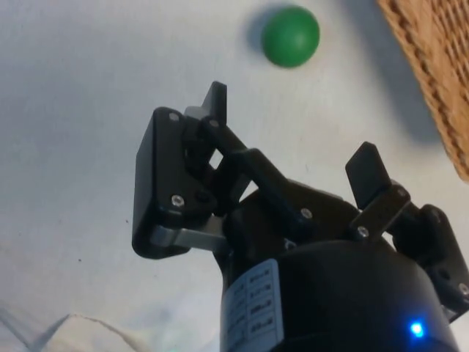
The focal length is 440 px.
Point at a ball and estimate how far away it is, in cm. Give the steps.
Position in the image: (291, 35)
Endpoints: (259, 36), (319, 36)
Span in the image = 319 − 259 = 60 px
Real span ≈ 4.4 cm
Distance from the camera = focal length × real span / span in the image = 440 × 4.4 / 60 = 32.3 cm
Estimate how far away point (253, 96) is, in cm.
38.9
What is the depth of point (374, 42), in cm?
36.1
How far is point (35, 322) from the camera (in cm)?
58.0
